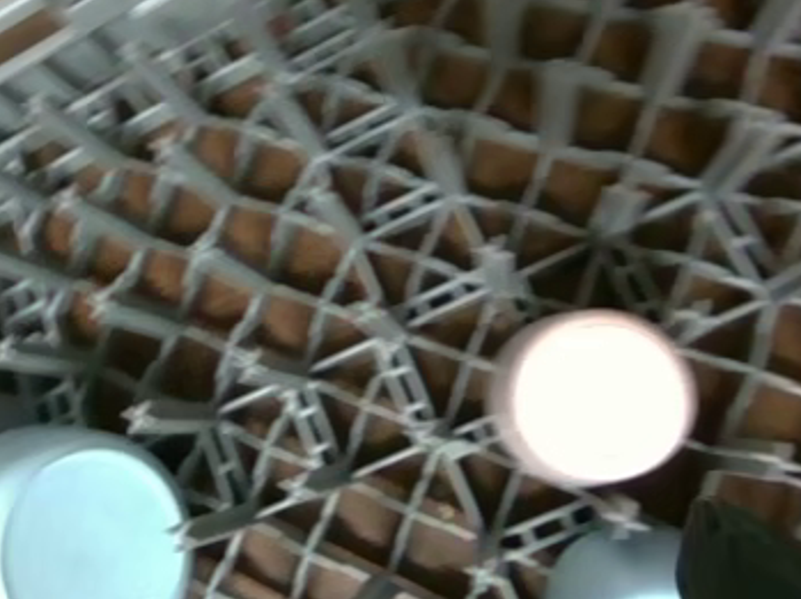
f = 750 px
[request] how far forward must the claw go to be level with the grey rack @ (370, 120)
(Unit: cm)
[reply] 31.9 cm
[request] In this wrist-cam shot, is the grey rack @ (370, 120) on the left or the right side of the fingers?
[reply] right
